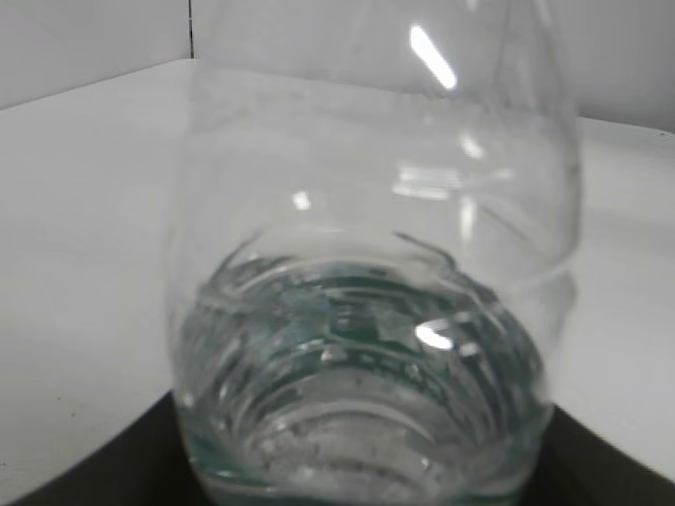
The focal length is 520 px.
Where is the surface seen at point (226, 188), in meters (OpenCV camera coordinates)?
(-0.074, -0.032, 0.346)

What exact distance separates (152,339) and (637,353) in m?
0.211

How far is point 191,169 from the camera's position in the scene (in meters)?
0.366

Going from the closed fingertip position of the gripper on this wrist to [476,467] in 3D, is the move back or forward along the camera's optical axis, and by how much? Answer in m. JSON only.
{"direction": "back", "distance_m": 0.027}

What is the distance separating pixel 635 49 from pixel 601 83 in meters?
0.043

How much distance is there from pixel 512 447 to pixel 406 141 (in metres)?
0.392

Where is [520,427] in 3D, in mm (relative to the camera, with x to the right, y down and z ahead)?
(30, 31, 85)

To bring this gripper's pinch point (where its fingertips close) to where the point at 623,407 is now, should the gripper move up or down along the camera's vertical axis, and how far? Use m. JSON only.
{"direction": "down", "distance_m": 0.032}

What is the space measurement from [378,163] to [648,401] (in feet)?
0.823

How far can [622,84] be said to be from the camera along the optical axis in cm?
53.9

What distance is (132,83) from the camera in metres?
0.526

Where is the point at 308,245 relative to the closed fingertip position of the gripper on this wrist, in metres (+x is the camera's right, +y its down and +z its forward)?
(-0.019, -0.030, 0.174)

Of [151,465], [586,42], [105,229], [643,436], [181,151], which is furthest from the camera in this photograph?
[586,42]

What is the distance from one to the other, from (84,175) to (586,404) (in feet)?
1.024

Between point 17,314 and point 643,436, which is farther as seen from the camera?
point 17,314

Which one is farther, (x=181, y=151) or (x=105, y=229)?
(x=181, y=151)

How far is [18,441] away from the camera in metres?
0.169

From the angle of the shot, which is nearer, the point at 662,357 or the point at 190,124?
the point at 662,357

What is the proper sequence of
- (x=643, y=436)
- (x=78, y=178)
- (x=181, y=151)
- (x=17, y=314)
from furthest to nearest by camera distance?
(x=181, y=151), (x=78, y=178), (x=17, y=314), (x=643, y=436)

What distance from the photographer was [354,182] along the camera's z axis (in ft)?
1.223

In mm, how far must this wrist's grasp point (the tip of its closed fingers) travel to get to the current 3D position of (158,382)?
104

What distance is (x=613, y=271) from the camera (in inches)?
11.62

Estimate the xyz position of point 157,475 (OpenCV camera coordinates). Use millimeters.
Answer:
(-25, 33, 72)

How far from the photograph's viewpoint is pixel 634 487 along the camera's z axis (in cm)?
6.9

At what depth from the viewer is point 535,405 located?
0.679 ft

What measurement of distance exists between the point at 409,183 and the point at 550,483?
0.320 meters

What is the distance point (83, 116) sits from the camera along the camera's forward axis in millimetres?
433
